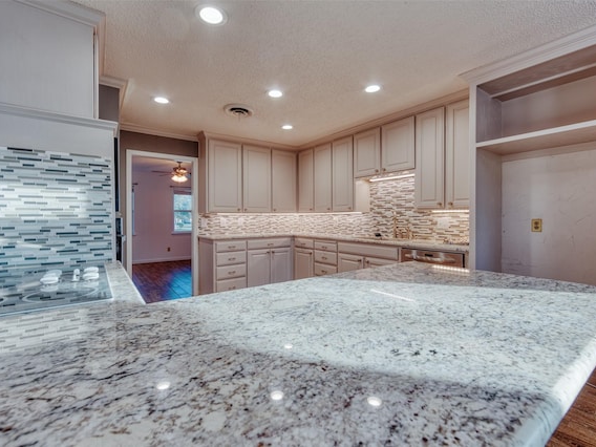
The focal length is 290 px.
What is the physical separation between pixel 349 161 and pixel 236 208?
1.70 m

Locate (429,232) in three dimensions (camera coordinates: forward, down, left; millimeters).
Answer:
(3322, 101, -1470)

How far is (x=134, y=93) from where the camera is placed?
268cm

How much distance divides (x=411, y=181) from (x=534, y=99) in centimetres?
132

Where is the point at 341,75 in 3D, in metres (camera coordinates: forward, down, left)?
(2.36, -1.19, -0.35)

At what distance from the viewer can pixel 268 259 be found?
4194 millimetres

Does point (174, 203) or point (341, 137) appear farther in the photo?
point (174, 203)

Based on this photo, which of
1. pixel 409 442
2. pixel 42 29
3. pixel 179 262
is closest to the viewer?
pixel 409 442

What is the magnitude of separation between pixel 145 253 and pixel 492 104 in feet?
25.9

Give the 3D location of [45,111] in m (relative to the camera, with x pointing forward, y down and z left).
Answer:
(1.41, -0.55, 1.24)

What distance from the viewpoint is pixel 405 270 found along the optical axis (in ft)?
4.56

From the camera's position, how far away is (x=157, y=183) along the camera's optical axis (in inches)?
311

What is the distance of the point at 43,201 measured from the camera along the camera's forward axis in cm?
144

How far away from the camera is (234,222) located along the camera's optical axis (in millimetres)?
4436

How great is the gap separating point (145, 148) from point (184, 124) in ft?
2.21

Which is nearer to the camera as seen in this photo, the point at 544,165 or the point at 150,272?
the point at 544,165

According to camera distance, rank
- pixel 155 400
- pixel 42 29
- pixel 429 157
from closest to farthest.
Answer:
pixel 155 400 → pixel 42 29 → pixel 429 157

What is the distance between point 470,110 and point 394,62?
2.62 feet

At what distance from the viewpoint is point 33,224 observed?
1401 millimetres

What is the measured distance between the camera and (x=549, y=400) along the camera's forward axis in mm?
430

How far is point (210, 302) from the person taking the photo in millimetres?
877

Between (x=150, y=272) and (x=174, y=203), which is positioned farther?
(x=174, y=203)

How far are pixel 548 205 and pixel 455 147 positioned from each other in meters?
0.86
